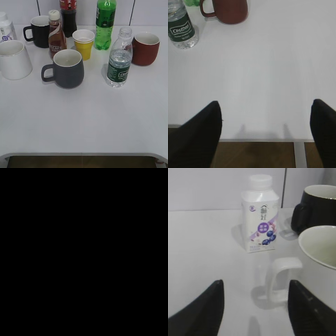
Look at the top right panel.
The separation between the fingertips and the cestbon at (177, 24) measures 12.9 inches.
